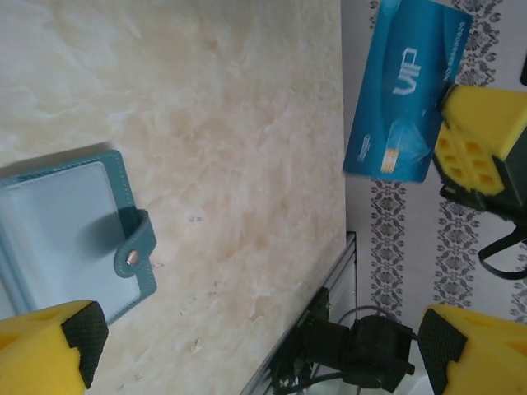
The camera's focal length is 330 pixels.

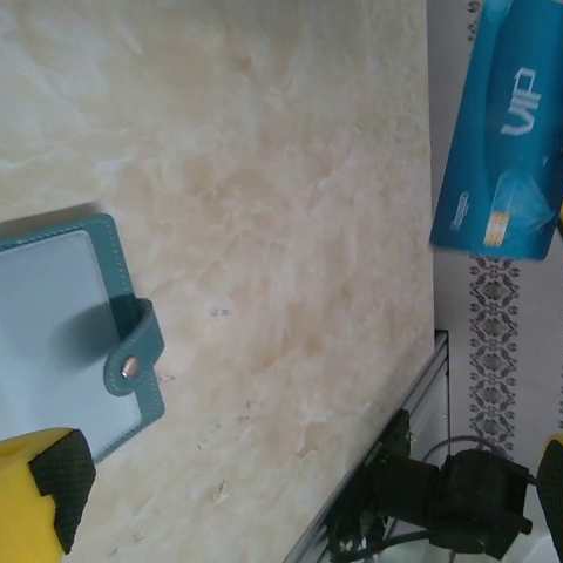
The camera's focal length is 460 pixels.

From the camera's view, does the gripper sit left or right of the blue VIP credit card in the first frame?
left
